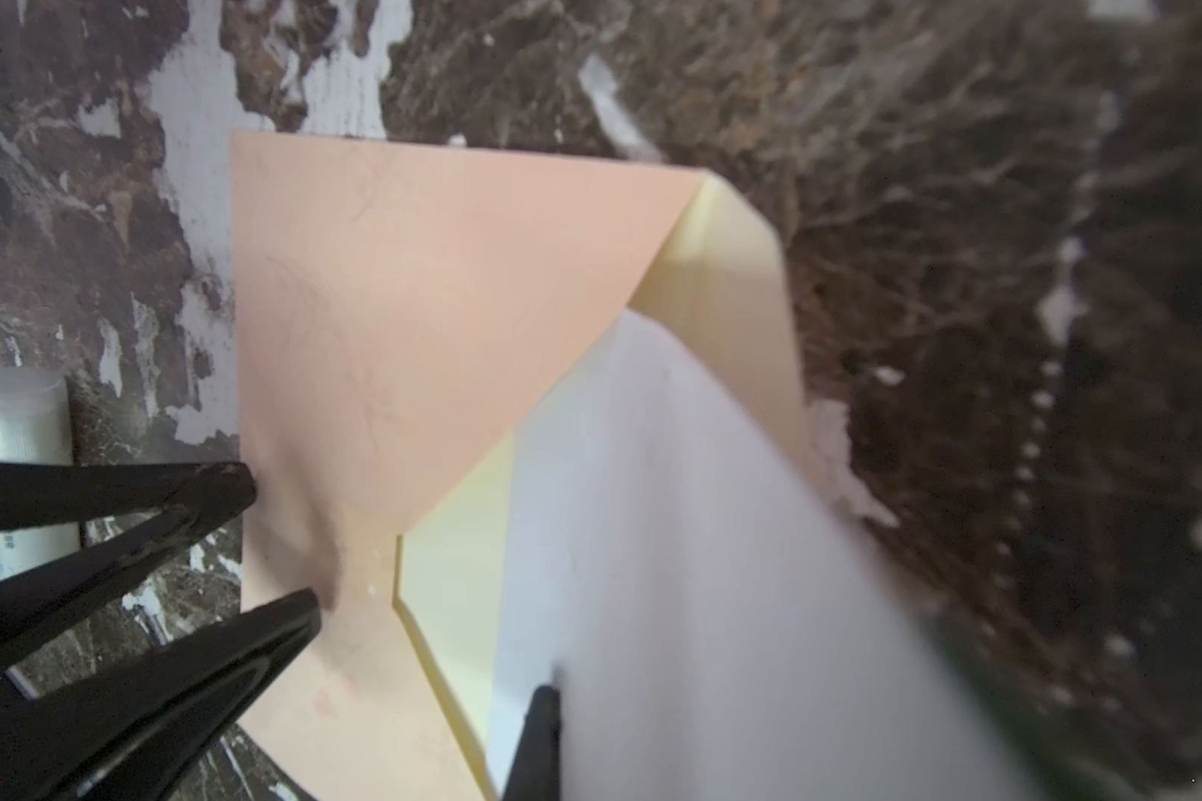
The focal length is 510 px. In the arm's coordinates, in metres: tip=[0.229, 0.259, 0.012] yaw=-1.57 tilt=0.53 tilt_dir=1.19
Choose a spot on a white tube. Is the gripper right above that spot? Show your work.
White tube: at (14, 399)
Going straight down, the gripper lands at: (552, 672)
Gap right in the image ~ -0.197 m
Gap up in the image ~ 0.024 m
Image right, in the arm's axes = (cos(yaw), sin(yaw)) = (cos(-1.57), sin(-1.57)) = (0.001, -1.000)
Image up, in the arm's axes = (-sin(yaw), cos(yaw)) = (1.000, 0.001)
Move = gap right * image right + gap up * image up = -0.197 * (0.001, -1.000) + 0.024 * (1.000, 0.001) = (0.024, 0.197) m
Target = tip + move = (0.229, 0.259) + (0.024, 0.197) = (0.253, 0.456) m
Length of the move = sqrt(0.024**2 + 0.197**2) = 0.198 m
Lined up (within 0.02 m)? 0.198 >= 0.02, so no
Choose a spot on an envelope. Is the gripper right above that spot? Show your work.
Envelope: at (439, 275)
Going straight down, the gripper lands at: (552, 672)
Gap right in the image ~ -0.028 m
Gap up in the image ~ 0.067 m
Image right, in the arm's axes = (cos(yaw), sin(yaw)) = (cos(-1.57), sin(-1.57)) = (0.001, -1.000)
Image up, in the arm's axes = (-sin(yaw), cos(yaw)) = (1.000, 0.001)
Move = gap right * image right + gap up * image up = -0.028 * (0.001, -1.000) + 0.067 * (1.000, 0.001) = (0.067, 0.028) m
Target = tip + move = (0.229, 0.259) + (0.067, 0.028) = (0.296, 0.287) m
Length of the move = sqrt(0.067**2 + 0.028**2) = 0.073 m
Lined up (within 0.02 m)? 0.073 >= 0.02, so no
